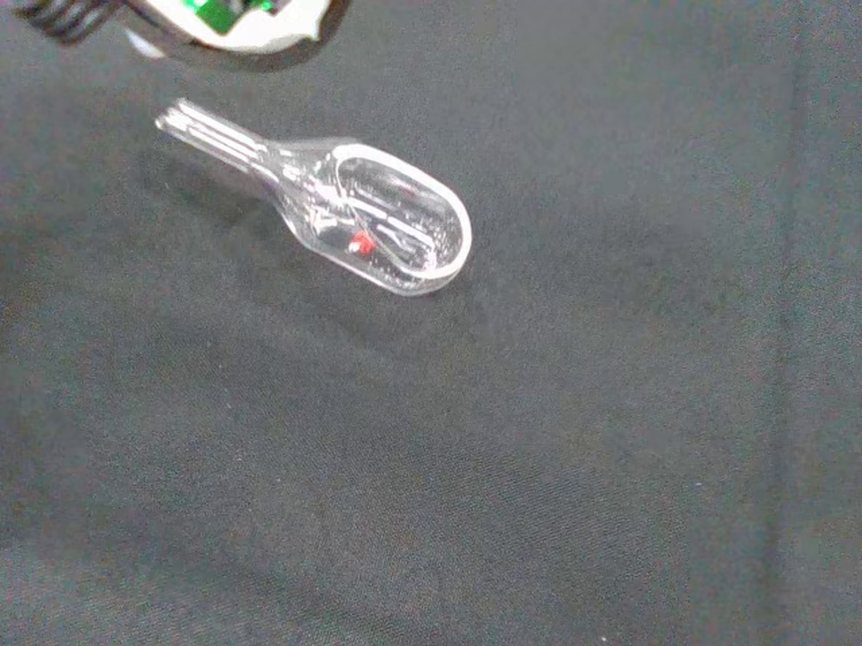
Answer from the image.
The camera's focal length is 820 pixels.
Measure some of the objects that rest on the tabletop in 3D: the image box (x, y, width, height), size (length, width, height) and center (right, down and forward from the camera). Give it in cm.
- clear glass weighing funnel: [156, 100, 315, 196]; [10.9, 3.6, 1.7]; [-3.8, -4.5, 26.1] cm

